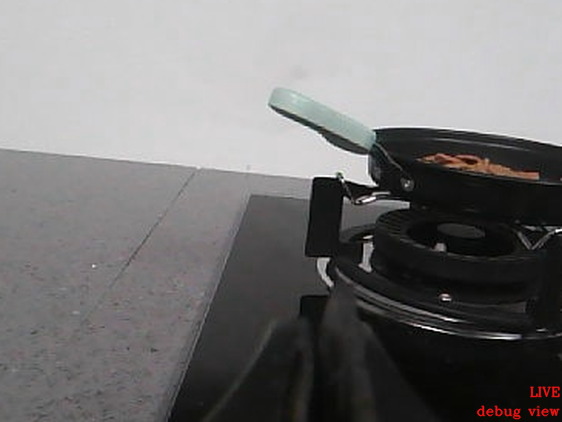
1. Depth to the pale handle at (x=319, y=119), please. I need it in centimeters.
38.2 cm.
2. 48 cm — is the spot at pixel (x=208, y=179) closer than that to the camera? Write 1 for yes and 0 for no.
0
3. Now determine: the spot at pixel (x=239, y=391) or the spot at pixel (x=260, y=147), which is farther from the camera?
The spot at pixel (x=260, y=147).
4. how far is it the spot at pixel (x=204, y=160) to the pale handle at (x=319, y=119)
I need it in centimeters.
37.7 cm.
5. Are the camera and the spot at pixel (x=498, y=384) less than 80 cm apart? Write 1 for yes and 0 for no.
1
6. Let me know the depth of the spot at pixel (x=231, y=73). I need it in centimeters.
71.9 cm.
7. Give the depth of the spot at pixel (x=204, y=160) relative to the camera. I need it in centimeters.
74.8 cm.
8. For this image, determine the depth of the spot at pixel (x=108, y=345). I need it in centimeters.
37.4 cm.
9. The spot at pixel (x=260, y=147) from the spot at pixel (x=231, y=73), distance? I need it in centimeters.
7.7 cm.
